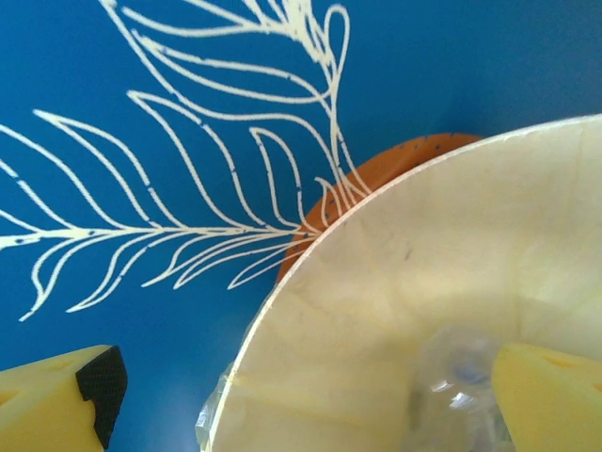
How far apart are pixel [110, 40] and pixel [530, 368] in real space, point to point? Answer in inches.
5 in
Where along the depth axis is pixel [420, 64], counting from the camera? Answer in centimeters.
13 cm
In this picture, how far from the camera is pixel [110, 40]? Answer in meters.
0.09 m
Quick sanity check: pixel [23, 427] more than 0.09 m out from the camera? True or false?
false
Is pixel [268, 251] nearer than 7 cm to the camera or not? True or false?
false
